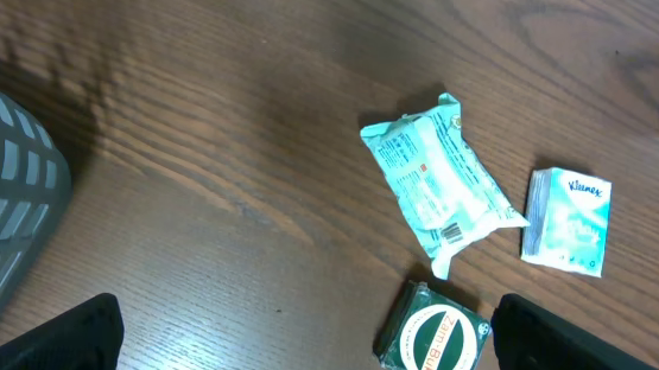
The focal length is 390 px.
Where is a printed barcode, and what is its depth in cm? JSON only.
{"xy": [450, 233], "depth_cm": 27.3}
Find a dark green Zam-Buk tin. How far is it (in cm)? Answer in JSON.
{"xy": [429, 345], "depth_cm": 26.7}
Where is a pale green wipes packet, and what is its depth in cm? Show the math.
Location: (456, 208)
Edge pixels: (410, 115), (476, 240)
Size in the image = √((476 - 410)² + (240 - 115)²) = 141 px
Physical size ≈ 10.0 cm
Distance = focal length · physical size / size in the image = 390 · 10.0 / 141 = 27.7 cm
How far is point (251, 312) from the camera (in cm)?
28.3
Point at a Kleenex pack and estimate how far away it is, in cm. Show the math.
Location: (569, 196)
Edge pixels: (560, 268), (573, 172)
Size in the image = √((573 - 560)² + (268 - 172)²) = 97 px
Physical size ≈ 7.4 cm
Distance = focal length · physical size / size in the image = 390 · 7.4 / 97 = 29.8 cm
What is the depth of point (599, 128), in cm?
33.1
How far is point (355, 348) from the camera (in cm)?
28.6
